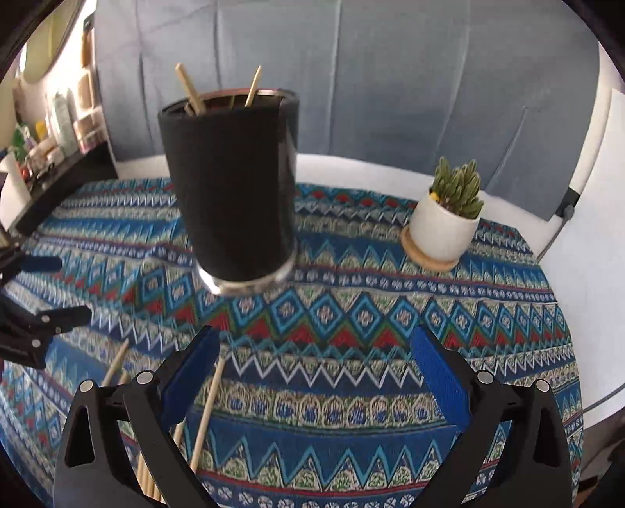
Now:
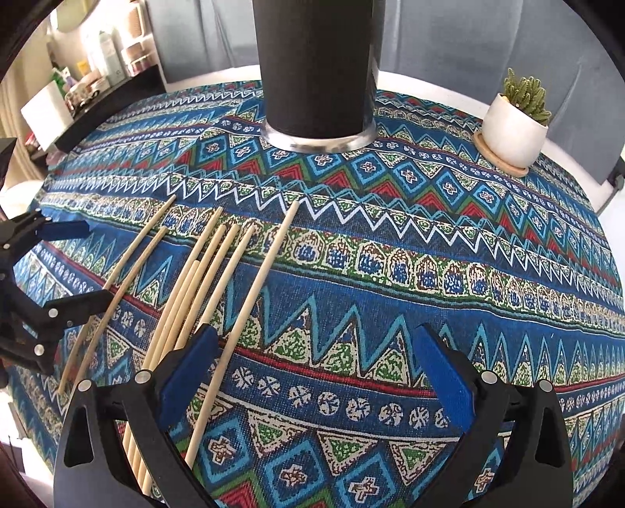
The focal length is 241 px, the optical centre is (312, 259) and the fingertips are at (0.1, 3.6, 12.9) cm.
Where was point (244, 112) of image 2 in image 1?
[177, 237]
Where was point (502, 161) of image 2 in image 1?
[429, 260]
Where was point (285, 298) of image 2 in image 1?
[225, 438]
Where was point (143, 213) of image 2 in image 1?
[106, 352]
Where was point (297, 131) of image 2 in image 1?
[222, 275]
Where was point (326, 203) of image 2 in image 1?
[248, 358]
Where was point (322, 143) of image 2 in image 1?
[245, 285]
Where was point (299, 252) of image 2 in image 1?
[230, 403]
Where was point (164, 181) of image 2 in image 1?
[116, 321]
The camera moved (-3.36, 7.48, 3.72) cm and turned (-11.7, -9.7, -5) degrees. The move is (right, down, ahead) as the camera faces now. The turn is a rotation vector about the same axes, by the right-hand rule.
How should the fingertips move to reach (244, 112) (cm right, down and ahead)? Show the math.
Match in image 1: (177, 237)
Lens distortion: too large to triangulate
Estimated depth ≈ 23.0 cm
Right of the camera ≈ -7.7 cm
Down from the camera ≈ -16.8 cm
From the fingertips = (right, down, depth) − fingertips = (-7.7, -16.8, 23.0) − (0.1, 3.6, 12.9) = (-7.8, -20.4, 10.1) cm
Is that point where the fingertips would close? no
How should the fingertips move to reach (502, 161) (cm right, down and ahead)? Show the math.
Match in image 1: (429, 260)
Lens distortion: too large to triangulate
Estimated depth ≈ 18.8 cm
Right of the camera ≈ 21.1 cm
Down from the camera ≈ -10.9 cm
From the fingertips = (right, down, depth) − fingertips = (21.1, -10.9, 18.8) − (0.1, 3.6, 12.9) = (21.0, -14.5, 5.9) cm
Is that point where the fingertips would close? no
